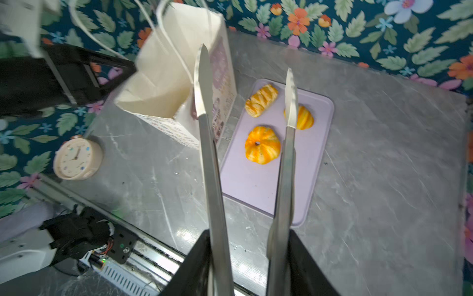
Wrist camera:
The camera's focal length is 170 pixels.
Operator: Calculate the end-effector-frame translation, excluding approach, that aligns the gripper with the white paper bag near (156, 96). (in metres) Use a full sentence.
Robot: In the plane at right angles to the fingers, the tool must move to align with the white paper bag by 0.191 m to the left and 0.012 m up.
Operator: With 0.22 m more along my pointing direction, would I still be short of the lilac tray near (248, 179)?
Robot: yes
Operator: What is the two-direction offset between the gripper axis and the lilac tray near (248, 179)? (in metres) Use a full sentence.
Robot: The gripper should go 0.008 m to the right and 0.222 m down.
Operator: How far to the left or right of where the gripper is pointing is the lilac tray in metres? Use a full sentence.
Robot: Compared with the fingertips, the lilac tray sits off to the side by 0.008 m to the right.
